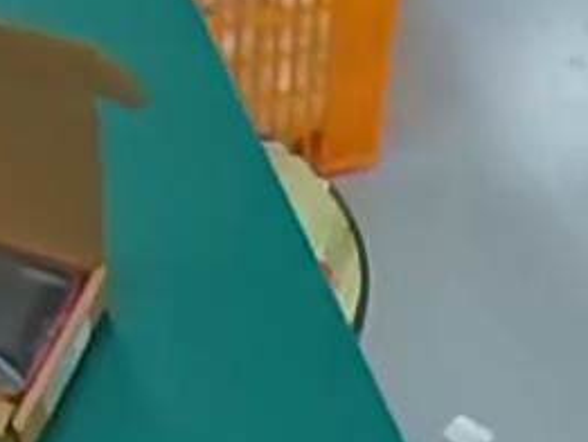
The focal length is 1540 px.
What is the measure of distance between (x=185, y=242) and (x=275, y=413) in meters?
0.084

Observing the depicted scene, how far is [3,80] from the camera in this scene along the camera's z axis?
55.1 centimetres

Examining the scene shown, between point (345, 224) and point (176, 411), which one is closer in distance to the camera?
point (176, 411)

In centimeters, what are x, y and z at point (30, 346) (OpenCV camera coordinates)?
(-9.9, 4.7, 57.5)

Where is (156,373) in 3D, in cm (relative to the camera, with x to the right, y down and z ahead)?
(-5.4, 6.0, 61.0)

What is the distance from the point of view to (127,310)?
1.960 feet

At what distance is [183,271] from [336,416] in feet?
0.297

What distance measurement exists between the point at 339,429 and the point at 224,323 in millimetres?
69

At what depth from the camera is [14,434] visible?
549mm

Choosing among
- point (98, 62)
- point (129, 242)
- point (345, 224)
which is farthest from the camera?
point (345, 224)

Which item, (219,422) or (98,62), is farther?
(219,422)

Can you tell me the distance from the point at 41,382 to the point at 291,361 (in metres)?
0.102

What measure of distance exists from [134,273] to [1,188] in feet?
0.201

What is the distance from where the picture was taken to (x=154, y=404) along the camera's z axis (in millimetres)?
616

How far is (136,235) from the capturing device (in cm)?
58.5

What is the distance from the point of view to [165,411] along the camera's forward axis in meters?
0.618

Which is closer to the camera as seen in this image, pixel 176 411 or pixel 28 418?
pixel 28 418

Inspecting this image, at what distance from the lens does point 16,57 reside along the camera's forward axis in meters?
0.542

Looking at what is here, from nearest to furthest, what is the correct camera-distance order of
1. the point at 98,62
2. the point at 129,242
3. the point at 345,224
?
1. the point at 98,62
2. the point at 129,242
3. the point at 345,224

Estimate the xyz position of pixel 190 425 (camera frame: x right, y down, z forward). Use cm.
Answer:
(-4.2, 8.2, 62.1)

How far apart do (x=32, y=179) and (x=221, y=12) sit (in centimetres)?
117.1

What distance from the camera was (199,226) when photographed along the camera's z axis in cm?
58.9

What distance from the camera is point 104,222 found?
1.900 ft
